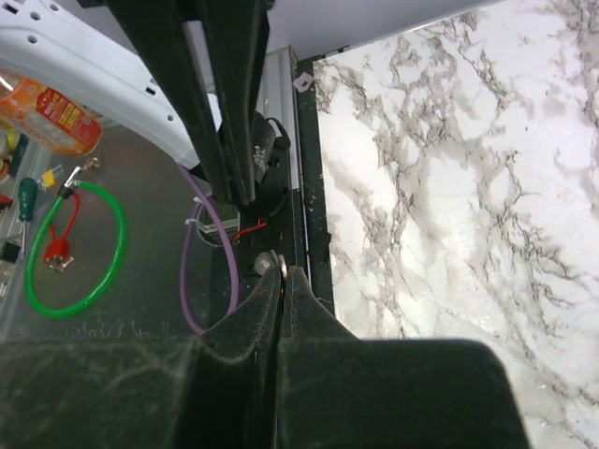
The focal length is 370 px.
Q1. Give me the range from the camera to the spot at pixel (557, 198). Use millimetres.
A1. 365 millimetres

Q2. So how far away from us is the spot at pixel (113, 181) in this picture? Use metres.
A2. 0.605 metres

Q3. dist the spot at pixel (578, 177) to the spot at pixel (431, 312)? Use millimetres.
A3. 203 millimetres

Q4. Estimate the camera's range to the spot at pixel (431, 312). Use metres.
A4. 0.360 metres

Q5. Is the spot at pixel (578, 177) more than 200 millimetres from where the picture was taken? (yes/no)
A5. Yes

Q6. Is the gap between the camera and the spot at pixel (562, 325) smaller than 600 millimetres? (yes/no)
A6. Yes

